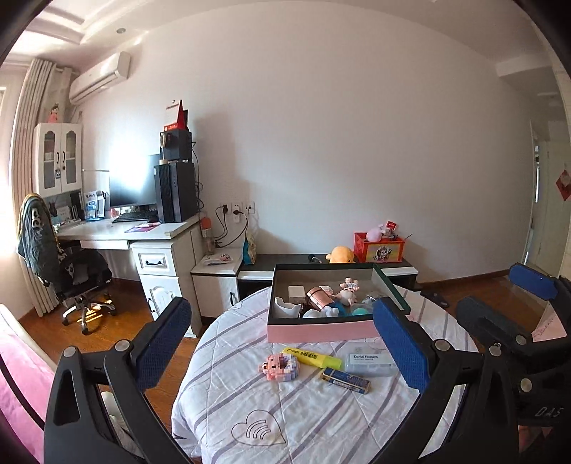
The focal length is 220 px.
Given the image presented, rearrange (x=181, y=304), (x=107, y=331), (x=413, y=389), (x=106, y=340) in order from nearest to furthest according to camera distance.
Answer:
(x=181, y=304)
(x=413, y=389)
(x=106, y=340)
(x=107, y=331)

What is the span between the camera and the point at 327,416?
0.22 m

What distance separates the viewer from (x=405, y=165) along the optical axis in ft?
4.74

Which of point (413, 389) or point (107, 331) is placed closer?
point (413, 389)

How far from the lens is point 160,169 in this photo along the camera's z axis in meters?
1.14

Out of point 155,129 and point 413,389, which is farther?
point 155,129

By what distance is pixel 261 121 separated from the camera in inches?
55.01

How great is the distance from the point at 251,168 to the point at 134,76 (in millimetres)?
1508

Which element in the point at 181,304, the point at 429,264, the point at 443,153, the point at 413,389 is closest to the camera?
the point at 181,304

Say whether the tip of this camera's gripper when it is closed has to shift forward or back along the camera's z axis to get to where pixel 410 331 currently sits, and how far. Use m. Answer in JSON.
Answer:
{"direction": "back", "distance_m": 0.058}

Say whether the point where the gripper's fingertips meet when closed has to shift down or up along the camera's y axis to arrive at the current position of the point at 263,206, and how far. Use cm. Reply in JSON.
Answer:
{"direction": "up", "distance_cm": 23.8}

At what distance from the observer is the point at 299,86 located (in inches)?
52.16

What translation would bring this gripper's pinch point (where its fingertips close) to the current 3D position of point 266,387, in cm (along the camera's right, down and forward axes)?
(-2.1, 19.8, 14.6)

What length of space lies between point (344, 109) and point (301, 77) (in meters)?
0.40

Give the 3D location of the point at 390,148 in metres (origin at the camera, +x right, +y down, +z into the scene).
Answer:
(0.835, -0.652, 1.416)

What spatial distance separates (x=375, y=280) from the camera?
1.831ft

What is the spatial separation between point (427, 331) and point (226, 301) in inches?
47.09

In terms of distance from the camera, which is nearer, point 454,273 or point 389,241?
point 389,241

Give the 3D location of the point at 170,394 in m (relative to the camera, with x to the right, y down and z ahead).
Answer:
(-0.573, 0.833, 0.809)

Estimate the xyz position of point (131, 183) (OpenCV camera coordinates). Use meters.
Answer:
(-1.124, -0.390, 1.358)

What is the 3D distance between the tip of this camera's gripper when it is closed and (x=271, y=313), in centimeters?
28.3

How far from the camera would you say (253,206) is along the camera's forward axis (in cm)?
155.2

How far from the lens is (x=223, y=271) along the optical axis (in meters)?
1.28

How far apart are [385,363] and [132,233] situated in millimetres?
1319

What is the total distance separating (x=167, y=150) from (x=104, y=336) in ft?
4.64

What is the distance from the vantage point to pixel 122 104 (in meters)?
1.33

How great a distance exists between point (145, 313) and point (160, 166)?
1.15 metres
